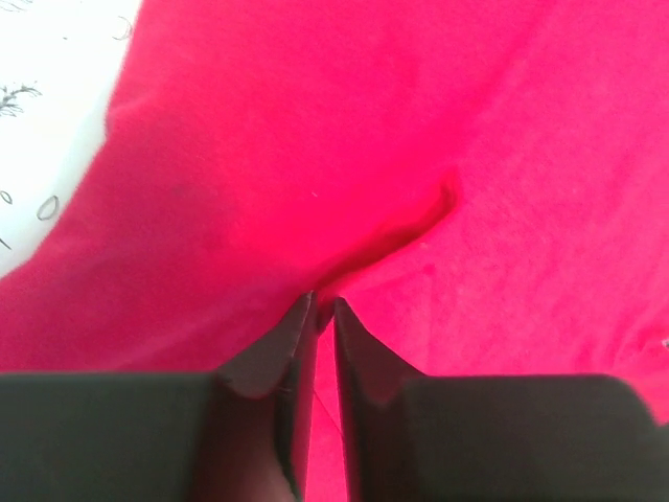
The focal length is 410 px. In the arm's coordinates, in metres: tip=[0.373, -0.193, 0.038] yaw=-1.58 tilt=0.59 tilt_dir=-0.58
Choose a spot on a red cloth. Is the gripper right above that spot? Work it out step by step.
Red cloth: pixel (284, 154)
Spot straight below the gripper: (310, 286)
Offset right in the picture ≈ -0.007 m
Offset up in the picture ≈ 0.052 m
Picture right, in the arm's axes = (cos(yaw), sin(yaw)) = (cos(-1.58), sin(-1.58)) = (-0.009, -1.000)
Picture up, in the arm's axes = (-sin(yaw), cos(yaw)) = (1.000, -0.009)
Move = offset right × picture right + offset up × picture up = -0.007 × (-0.009, -1.000) + 0.052 × (1.000, -0.009) = (0.052, 0.007) m
Target = tip + move = (0.373, -0.193) + (0.052, 0.007) = (0.425, -0.186) m
Distance to move = √(0.052² + 0.007²) = 0.052 m
Lined up (within 0.02 m)? 0.052 ≥ 0.02, so no
